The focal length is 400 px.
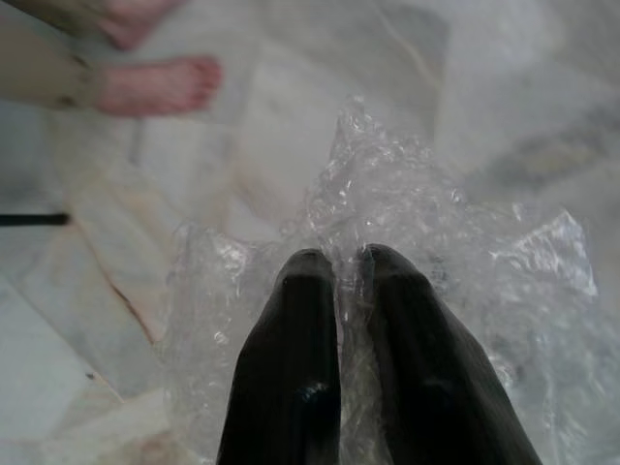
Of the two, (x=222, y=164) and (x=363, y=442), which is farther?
(x=222, y=164)

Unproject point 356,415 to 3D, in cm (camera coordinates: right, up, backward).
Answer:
(0.8, -3.6, -7.6)

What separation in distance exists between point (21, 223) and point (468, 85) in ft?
2.809

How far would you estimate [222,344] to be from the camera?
0.406ft

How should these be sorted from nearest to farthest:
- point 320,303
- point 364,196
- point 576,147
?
point 320,303 → point 364,196 → point 576,147

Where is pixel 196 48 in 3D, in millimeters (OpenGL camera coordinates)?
(-231, 358, -782)

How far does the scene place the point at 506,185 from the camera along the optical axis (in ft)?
2.145

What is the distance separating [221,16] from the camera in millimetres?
776

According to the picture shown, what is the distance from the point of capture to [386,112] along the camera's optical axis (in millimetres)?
687

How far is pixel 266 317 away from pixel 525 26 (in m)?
0.798

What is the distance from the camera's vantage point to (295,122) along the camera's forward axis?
2.312ft

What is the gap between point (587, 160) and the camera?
643 mm

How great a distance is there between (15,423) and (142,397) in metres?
0.304

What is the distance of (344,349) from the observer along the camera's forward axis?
0.272 ft

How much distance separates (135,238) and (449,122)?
0.633 meters

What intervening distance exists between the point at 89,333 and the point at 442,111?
0.799 metres

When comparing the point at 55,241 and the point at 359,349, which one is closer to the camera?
the point at 359,349

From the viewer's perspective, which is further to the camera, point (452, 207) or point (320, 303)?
point (452, 207)

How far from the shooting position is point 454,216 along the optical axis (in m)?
0.117

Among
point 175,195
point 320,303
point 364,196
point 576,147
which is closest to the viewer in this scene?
point 320,303

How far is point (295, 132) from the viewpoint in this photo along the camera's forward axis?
0.703 meters

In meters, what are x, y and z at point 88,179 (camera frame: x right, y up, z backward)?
(-0.465, 0.102, -0.815)

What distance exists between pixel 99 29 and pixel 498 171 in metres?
0.783
